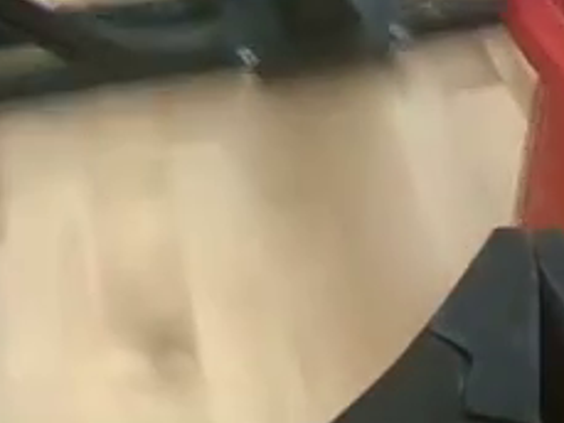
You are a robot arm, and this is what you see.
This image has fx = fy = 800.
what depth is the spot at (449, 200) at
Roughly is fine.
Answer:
50 cm
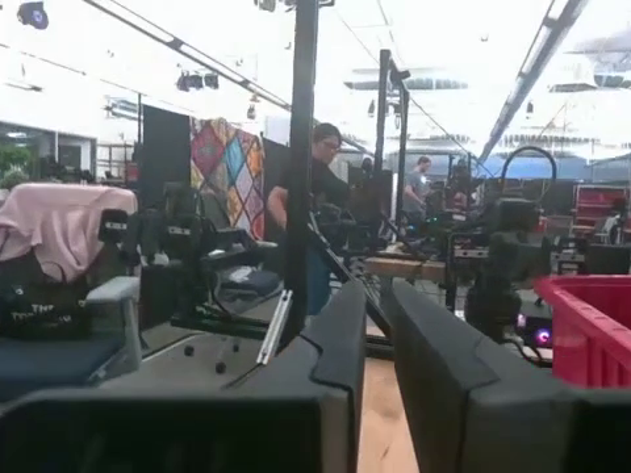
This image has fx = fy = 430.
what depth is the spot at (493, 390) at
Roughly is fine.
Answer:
6 cm
